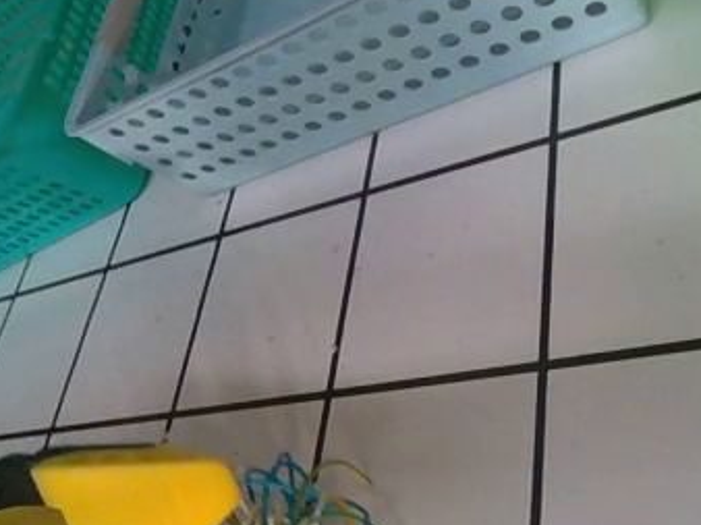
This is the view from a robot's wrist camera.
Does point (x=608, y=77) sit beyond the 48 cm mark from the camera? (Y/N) N
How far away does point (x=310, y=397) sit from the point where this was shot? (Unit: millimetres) 352 mm
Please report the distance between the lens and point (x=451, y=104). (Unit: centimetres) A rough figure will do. 38 cm
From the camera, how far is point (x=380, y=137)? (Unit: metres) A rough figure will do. 0.40 m
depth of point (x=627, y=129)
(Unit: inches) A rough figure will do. 12 in
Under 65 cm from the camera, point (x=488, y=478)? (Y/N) Y
